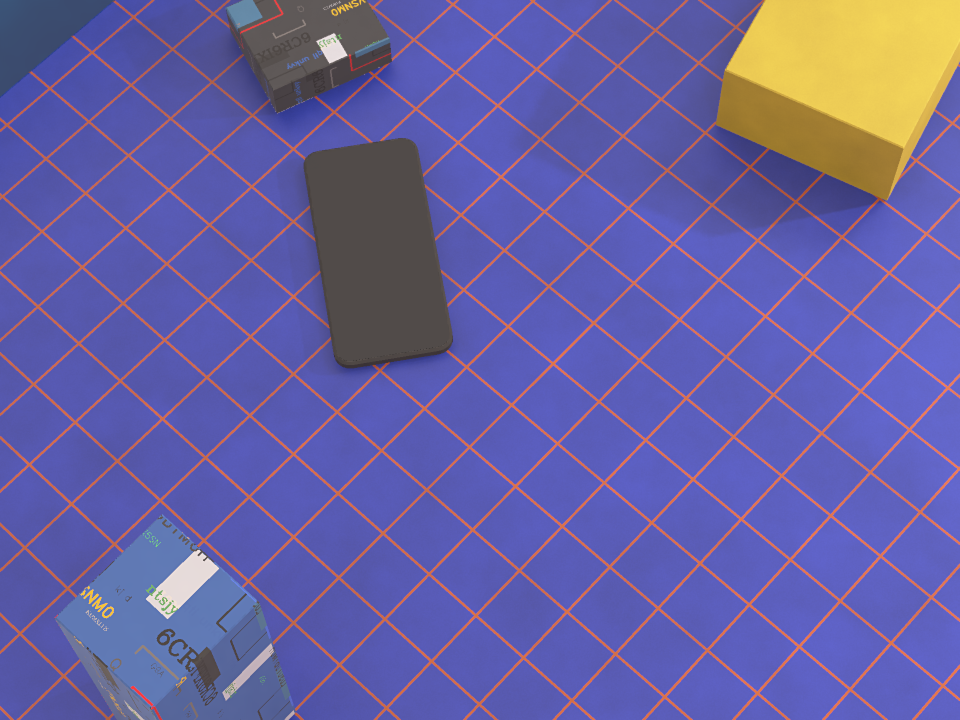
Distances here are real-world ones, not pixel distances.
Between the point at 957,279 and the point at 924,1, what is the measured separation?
0.572 ft

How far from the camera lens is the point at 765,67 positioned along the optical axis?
133.4cm

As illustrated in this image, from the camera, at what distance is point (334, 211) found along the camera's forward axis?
4.469 ft

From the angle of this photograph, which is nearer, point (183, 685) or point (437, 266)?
point (183, 685)

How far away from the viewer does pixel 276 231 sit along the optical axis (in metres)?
1.37

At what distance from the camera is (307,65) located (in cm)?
138.3

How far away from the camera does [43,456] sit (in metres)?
1.30

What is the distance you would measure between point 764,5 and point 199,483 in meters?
0.46

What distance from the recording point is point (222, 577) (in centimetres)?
106.3

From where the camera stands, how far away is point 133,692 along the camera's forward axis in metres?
1.04

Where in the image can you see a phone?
[377, 253]

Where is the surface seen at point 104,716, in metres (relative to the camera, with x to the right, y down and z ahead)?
(-0.213, 0.203, 1.236)

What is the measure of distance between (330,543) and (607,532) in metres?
0.16

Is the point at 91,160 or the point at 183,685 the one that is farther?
the point at 91,160

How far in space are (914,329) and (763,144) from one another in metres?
0.15

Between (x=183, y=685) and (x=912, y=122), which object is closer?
(x=183, y=685)

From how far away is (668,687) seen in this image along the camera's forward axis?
1.24m

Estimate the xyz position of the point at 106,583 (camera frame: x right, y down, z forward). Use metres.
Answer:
(-0.182, 0.109, 1.062)
